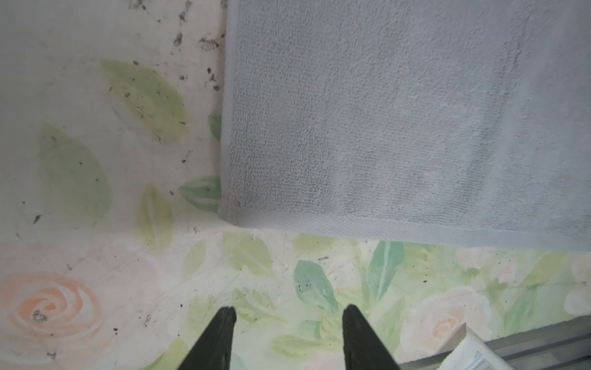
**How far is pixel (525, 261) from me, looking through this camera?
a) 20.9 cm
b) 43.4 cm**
a

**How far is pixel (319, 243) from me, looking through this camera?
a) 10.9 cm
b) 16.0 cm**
b

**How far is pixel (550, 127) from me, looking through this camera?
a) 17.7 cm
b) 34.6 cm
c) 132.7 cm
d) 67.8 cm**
a

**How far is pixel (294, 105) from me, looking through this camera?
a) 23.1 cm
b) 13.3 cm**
b

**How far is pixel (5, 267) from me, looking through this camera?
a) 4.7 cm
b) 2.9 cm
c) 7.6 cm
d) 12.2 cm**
d

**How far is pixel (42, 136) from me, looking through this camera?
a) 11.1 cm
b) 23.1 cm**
a

